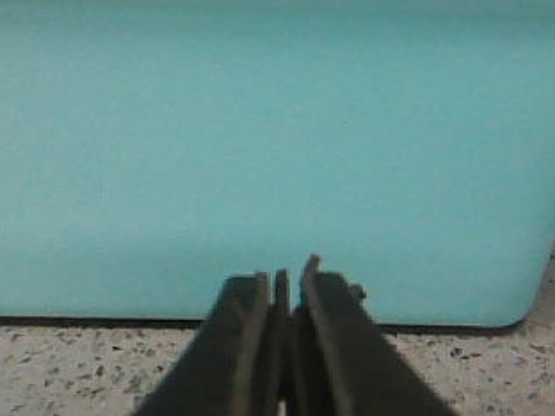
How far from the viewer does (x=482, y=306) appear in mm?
219

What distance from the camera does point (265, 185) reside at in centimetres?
19.4

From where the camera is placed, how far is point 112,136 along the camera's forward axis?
186mm

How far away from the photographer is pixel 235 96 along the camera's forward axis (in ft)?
0.592

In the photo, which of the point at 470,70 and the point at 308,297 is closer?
the point at 308,297

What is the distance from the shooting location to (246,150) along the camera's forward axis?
0.619ft

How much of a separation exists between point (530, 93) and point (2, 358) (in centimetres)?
13.6

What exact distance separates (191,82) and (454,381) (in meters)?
0.095

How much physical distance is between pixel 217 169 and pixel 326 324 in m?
0.091

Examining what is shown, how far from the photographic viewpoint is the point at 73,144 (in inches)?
7.37

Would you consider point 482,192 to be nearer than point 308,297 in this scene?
No

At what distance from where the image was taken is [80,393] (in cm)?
20.3

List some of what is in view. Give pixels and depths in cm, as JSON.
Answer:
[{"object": "blue box", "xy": [159, 116], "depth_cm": 18.3}]

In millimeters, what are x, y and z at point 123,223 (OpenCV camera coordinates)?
(-35, 3, 200)

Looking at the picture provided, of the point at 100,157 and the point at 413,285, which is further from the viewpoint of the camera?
the point at 413,285

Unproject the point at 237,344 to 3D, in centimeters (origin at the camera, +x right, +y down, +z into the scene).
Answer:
(-0.5, 1.5, 10.0)

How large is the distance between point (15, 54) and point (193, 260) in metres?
0.064

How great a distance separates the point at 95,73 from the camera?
0.580 feet
